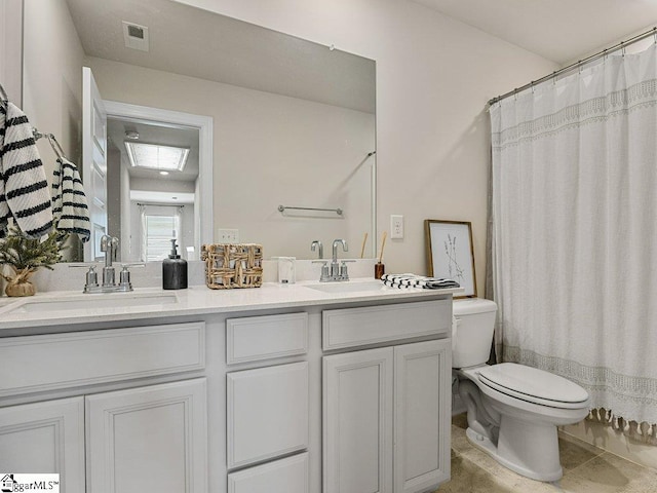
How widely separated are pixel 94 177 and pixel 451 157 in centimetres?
189

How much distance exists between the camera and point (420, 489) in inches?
55.2

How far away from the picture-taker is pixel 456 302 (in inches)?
79.3

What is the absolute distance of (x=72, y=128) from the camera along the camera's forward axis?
134cm

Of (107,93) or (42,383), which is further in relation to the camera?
(107,93)

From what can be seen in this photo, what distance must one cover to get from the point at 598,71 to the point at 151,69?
210 cm

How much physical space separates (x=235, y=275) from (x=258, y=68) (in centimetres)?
99

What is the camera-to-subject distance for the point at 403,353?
1354 millimetres

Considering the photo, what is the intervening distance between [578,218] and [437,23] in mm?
1396

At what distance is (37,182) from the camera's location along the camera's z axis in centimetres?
98

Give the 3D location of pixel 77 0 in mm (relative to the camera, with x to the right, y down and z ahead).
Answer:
(-962, -942, 1368)

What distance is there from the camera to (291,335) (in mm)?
1156

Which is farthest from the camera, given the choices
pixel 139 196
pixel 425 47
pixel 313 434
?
pixel 425 47

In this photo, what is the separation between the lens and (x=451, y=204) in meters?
2.22

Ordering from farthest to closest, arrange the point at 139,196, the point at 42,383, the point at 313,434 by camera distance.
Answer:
the point at 139,196
the point at 313,434
the point at 42,383

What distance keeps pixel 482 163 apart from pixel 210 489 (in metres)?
2.28

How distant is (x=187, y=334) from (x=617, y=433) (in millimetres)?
2120

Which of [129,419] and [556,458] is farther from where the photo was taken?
[556,458]

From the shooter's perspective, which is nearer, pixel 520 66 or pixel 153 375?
pixel 153 375

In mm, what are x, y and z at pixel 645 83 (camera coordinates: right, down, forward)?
(1438, -739, 1621)

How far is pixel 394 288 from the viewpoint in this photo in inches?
60.6

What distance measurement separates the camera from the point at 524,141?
2105 millimetres

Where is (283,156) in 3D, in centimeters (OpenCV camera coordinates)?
(-22, -44, 174)
